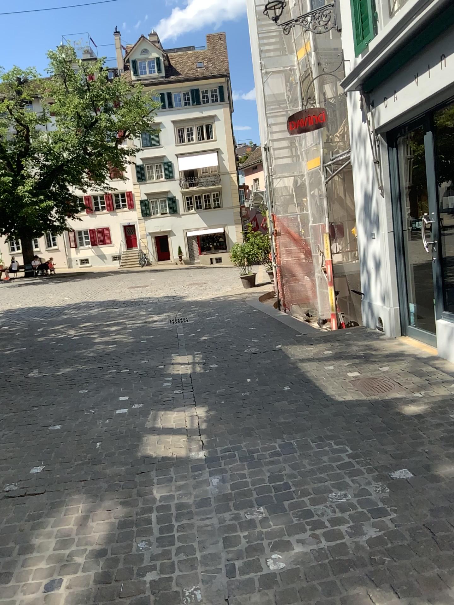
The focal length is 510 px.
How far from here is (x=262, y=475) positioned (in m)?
3.04

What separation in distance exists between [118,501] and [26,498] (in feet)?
1.95

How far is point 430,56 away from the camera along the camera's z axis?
4.49 metres

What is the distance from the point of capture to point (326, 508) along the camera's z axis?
259 cm

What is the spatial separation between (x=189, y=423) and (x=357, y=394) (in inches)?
55.8

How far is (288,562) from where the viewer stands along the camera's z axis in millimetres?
2215

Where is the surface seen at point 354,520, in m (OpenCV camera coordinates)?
(0.61, 1.06, 2.45)

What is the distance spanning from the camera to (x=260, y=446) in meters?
3.47

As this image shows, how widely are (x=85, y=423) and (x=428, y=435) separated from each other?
2717 mm

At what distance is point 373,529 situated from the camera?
92.8 inches

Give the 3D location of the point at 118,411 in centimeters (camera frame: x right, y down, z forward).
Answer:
(-98, 99, 455)

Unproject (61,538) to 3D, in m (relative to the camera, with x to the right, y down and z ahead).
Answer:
(-0.84, 1.20, 2.57)

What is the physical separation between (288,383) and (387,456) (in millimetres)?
1851

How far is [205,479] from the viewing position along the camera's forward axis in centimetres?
308

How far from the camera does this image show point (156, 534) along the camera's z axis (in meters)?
2.54

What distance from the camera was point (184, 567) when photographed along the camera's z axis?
7.45 feet
